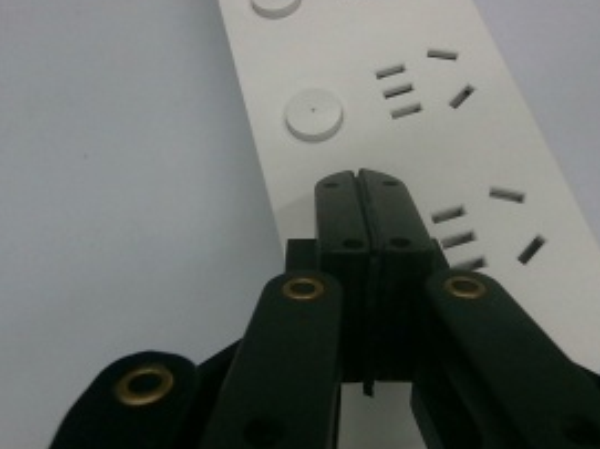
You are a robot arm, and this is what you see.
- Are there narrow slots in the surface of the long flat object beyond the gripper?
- Yes, there are groups of narrow slots in its surface.
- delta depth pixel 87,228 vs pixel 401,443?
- 7.5 cm
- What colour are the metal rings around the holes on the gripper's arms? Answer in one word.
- Gold
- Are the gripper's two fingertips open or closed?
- The gripper's two fingertips are closed together.
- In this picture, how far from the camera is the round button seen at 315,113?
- 12.6 cm
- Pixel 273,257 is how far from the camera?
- 14.6 cm
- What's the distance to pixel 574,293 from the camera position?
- 10.1 cm
